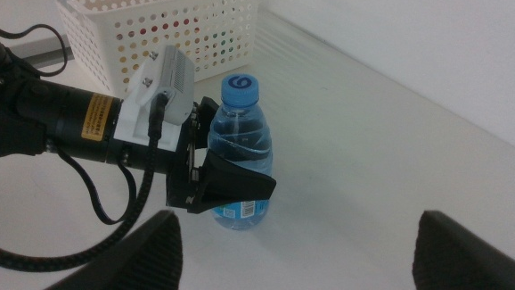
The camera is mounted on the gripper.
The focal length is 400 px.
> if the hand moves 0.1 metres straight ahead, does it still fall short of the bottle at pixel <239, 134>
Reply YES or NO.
YES
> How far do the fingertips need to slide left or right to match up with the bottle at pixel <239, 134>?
42 millimetres left
